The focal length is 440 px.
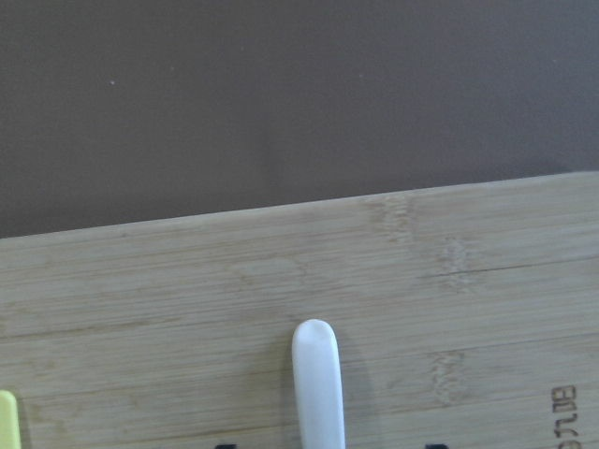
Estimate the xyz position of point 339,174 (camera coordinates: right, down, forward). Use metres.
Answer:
(0.017, -0.022, 0.183)

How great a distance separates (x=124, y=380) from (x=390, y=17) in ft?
0.60

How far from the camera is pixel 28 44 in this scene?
0.18m

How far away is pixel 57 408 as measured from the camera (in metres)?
0.17

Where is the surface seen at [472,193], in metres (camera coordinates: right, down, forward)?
(0.067, -0.013, 0.170)

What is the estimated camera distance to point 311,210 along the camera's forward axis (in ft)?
0.56

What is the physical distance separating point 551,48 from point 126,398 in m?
0.23

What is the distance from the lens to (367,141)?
0.18 m

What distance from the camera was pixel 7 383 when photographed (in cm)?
17.1

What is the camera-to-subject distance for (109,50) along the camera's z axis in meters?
0.18

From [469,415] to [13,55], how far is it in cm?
23.8

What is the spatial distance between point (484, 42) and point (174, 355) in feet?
0.59

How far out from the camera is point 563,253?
17.1 cm

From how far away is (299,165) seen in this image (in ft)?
0.60

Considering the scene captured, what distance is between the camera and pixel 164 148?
18.2 cm

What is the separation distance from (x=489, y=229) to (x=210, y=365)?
122 mm

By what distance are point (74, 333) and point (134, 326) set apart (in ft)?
0.08

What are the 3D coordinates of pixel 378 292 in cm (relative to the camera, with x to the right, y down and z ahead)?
(3.1, 2.6, 17.1)
